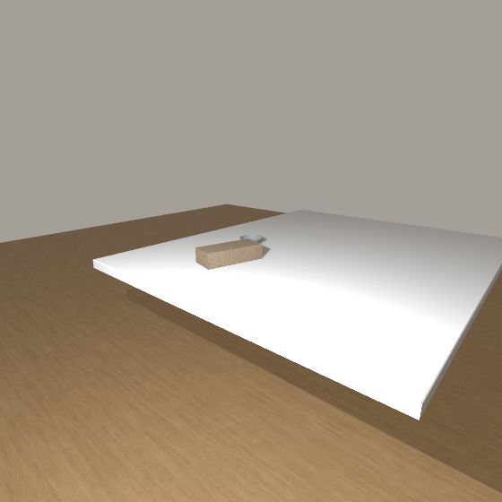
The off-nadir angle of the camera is 73°.
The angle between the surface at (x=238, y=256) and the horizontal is 90°.
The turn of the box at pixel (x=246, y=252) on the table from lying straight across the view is 34°.
